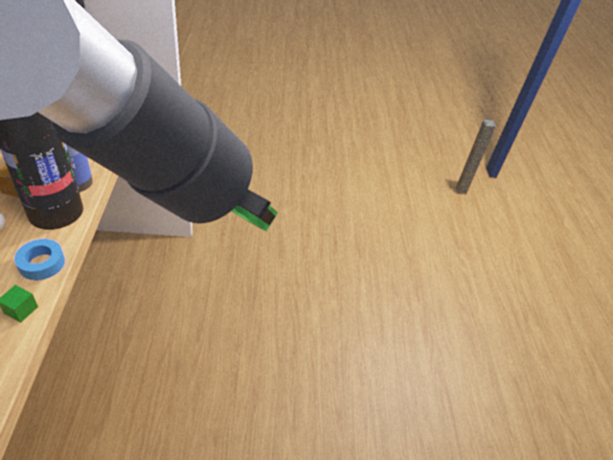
the cube at [18, 303] camera range: 60 centimetres
distance camera to point [56, 27]: 21 centimetres
point [100, 239] range from camera: 160 centimetres
Euclidean distance point [505, 50] to the cube at [18, 303]: 296 centimetres
